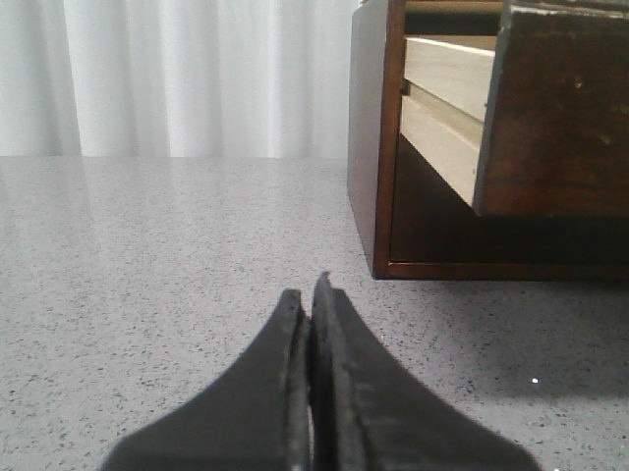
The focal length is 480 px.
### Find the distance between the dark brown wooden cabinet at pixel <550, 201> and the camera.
The dark brown wooden cabinet at pixel <550, 201> sits about 188 millimeters away.

